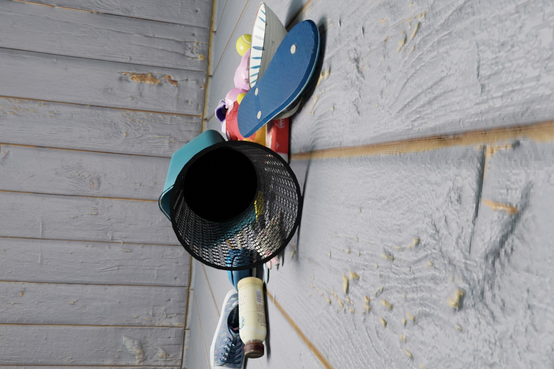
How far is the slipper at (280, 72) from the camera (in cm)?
86.5
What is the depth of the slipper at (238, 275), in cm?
113.7
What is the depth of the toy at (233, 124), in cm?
113.2
